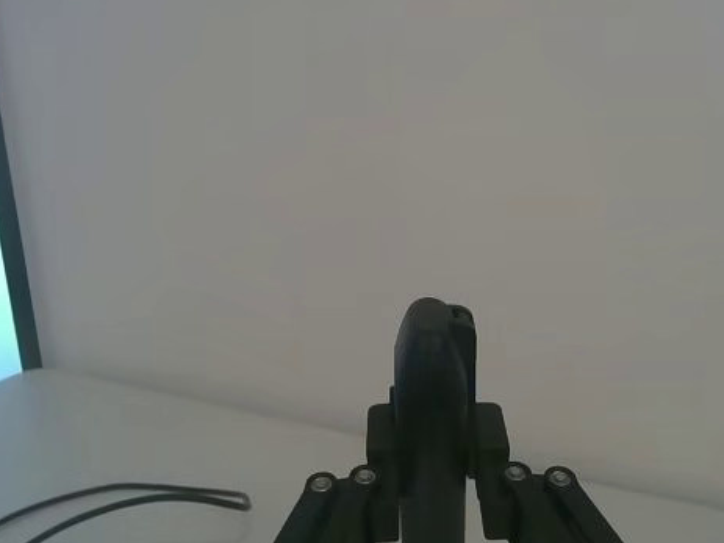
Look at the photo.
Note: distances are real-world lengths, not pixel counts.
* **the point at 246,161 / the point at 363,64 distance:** 15.8 cm
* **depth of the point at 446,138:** 54.5 cm
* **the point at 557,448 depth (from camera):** 58.3 cm
